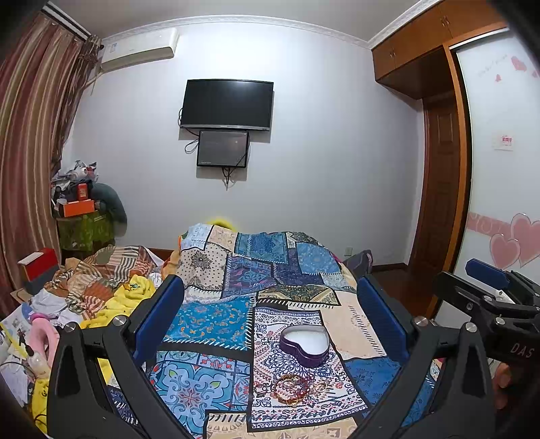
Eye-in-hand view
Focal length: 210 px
What's the depth of the wooden wardrobe located at (435, 134) in this frame? Tell me briefly. The depth is 1.55 meters.
depth of the purple heart-shaped tin located at (304, 344)
Tell me briefly. Roughly 0.34 meters.
How distant is the wooden wardrobe located at (435, 134) from the purple heart-shaped tin located at (304, 344)? Tell me briefly. My estimate is 2.36 meters.
Pick the farther one: the surface at (346, 163) or the smaller screen located at (222, 148). Tell me briefly. Probably the surface at (346, 163).
Could you figure out which of the surface at (212, 213) and the dark television located at (226, 104) is farther away? Tell me briefly. Farther: the surface at (212, 213)
How far is the surface at (385, 160) from where the picture was taken? Tell me briefly. The depth is 1.80 meters.
The surface at (447, 233) is how far from the camera? Tell me briefly. Looks like 1.43 meters.
How far is it from the dark television located at (226, 104) over to the smaller screen located at (222, 148)? Tell me briefly. Close to 0.37 meters.
